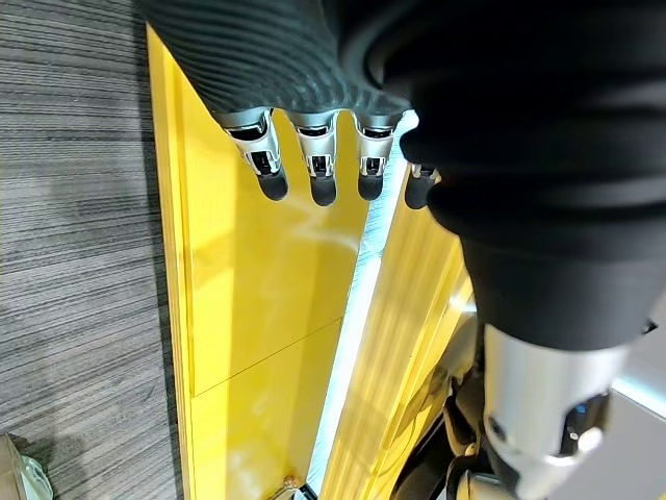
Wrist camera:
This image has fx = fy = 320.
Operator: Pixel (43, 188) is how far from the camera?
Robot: 43.3 cm.
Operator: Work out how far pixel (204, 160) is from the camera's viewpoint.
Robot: 42.7 cm.
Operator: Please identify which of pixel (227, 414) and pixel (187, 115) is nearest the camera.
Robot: Pixel (187, 115).
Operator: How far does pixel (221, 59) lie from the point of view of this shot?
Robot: 7.3 cm.
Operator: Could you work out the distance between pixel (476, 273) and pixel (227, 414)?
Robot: 69.7 cm.
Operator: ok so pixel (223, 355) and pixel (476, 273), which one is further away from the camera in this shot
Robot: Pixel (223, 355).
